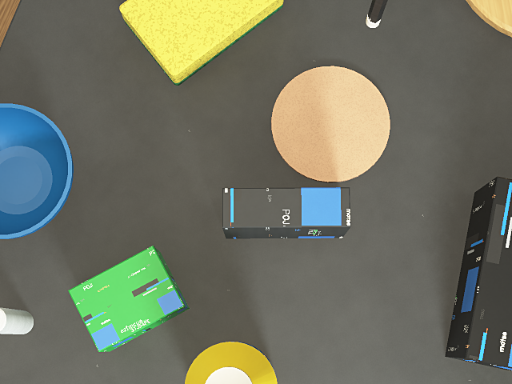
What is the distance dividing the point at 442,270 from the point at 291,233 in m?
0.122

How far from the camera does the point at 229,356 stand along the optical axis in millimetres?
589

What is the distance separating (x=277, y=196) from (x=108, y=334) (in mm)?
152

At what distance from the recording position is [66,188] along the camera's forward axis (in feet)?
2.208

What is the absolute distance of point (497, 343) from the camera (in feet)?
2.055

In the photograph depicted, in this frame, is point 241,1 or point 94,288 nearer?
point 94,288

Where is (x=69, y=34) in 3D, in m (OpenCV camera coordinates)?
(-0.147, -0.124, 0.738)

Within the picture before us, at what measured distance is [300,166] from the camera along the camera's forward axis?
71.6cm

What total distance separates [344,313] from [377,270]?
0.041 meters

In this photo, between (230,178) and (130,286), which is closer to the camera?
(130,286)

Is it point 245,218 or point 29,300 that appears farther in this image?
point 29,300

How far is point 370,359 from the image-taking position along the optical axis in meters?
0.696

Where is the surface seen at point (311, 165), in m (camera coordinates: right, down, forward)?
(0.043, -0.021, 0.716)

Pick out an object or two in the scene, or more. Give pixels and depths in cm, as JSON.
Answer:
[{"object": "coaster", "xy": [330, 124], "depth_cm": 72.1}]

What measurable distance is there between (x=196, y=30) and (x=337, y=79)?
11.6 cm

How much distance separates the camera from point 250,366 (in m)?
0.586

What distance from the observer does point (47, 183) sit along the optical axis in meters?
0.715

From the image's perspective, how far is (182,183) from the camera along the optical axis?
718 millimetres
